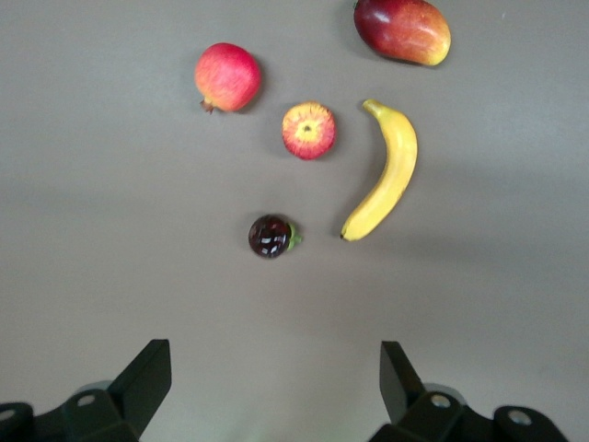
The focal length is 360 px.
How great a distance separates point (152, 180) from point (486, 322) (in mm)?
555

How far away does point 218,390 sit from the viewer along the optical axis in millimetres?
621

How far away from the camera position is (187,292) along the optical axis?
572mm

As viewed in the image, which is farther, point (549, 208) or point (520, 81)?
point (549, 208)

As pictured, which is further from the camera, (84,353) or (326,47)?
(84,353)

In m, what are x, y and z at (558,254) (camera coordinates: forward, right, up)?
(0.515, 0.380, -0.043)

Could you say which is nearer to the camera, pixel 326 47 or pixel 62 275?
pixel 326 47

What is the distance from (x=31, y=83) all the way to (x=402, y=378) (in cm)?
61.1

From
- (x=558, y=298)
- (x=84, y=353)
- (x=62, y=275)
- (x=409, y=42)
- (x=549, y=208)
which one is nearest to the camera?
(x=409, y=42)

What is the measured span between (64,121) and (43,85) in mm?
53

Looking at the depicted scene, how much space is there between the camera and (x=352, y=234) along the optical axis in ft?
1.634

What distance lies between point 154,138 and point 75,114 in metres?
0.118

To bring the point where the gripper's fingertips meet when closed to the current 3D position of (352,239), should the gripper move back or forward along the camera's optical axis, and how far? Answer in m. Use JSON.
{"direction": "forward", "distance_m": 0.339}

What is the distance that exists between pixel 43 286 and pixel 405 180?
597mm

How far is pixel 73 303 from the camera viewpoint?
59.2cm

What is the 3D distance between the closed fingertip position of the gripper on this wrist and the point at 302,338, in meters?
0.436

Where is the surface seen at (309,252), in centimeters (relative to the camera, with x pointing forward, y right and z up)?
(54.0, 1.8, -4.2)

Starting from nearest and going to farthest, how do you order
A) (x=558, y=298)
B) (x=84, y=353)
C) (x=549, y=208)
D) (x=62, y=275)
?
(x=549, y=208) → (x=558, y=298) → (x=62, y=275) → (x=84, y=353)

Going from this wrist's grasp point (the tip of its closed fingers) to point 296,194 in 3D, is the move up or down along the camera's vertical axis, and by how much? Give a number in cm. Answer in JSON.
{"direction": "up", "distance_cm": 10.6}

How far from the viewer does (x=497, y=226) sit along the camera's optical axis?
1.675ft

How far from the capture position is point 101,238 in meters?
0.556

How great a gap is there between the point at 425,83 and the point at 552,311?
1.296ft

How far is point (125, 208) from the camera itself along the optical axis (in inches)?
21.26

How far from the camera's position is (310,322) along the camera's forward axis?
0.573 metres

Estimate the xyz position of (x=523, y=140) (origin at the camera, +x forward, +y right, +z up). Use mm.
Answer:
(477, 304, 114)

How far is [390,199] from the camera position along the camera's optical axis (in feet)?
1.557

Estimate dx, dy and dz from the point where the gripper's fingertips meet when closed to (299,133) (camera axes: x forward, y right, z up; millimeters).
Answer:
(267, 13, 173)
